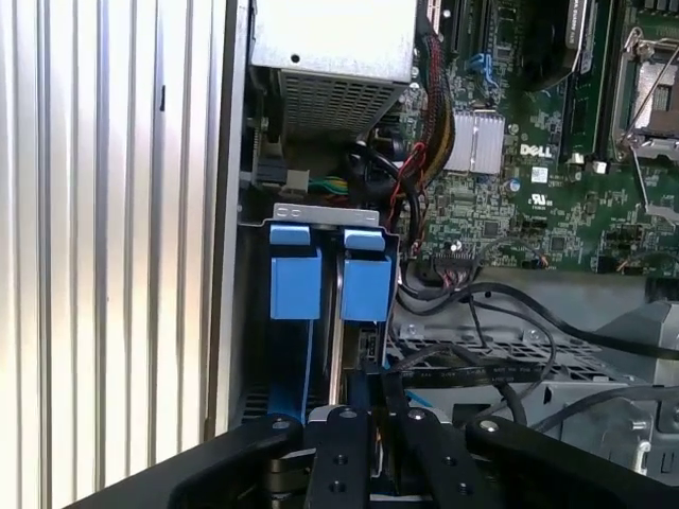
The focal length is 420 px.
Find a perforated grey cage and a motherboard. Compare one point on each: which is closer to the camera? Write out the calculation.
Perforated grey cage: pixel (341, 60), depth ≈ 15.9 cm
Motherboard: pixel (559, 190), depth ≈ 33.0 cm
Comparison: 15.9 < 33.0
Closer to the camera: perforated grey cage
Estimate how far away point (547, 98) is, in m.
0.319
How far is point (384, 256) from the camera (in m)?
0.182
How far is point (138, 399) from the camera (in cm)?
32.0
